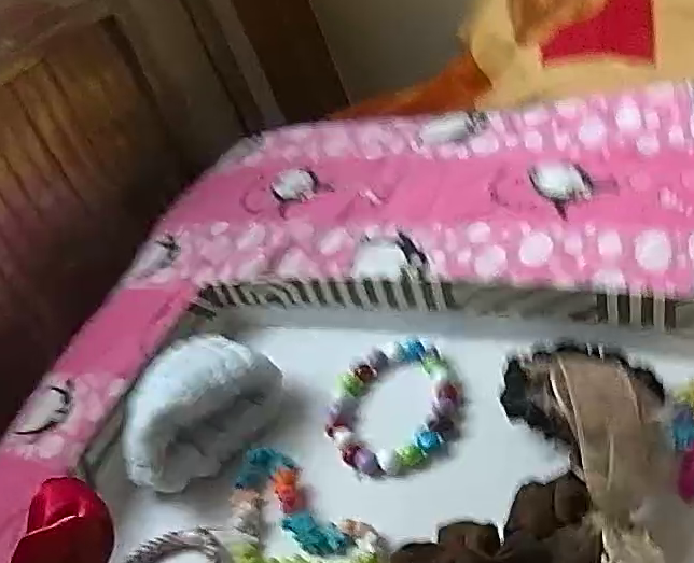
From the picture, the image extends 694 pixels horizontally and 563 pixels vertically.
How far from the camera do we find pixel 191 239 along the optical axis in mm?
467

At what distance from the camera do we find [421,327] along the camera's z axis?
12.66 inches

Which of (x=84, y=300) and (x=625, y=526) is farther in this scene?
(x=84, y=300)

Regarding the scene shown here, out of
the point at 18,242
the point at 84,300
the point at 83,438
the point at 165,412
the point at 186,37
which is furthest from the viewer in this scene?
the point at 186,37

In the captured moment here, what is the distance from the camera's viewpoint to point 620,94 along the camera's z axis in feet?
1.28

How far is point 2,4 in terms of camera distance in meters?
0.49

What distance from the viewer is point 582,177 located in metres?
0.37

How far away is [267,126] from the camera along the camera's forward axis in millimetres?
784

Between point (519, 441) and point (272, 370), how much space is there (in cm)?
12.0

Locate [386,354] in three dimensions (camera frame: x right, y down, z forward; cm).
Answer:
(1.9, 3.5, 31.7)

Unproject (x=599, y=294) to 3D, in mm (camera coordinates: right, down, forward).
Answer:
(105, 1, 266)

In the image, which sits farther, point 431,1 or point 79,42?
point 431,1

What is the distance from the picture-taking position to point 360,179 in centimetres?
45.7

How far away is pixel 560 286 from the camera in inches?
10.80

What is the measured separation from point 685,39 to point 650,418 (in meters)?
0.30

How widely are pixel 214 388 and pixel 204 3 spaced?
552 mm

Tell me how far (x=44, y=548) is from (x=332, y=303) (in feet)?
0.66

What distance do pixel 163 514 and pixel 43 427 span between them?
13.0cm

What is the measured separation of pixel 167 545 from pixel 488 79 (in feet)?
1.46

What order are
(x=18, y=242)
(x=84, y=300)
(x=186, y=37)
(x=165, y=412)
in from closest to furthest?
(x=165, y=412) < (x=18, y=242) < (x=84, y=300) < (x=186, y=37)

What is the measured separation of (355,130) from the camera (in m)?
0.51

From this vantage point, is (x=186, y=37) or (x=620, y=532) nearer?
(x=620, y=532)

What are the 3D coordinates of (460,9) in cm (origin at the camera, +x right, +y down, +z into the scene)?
(11.8, -31.5, 69.8)
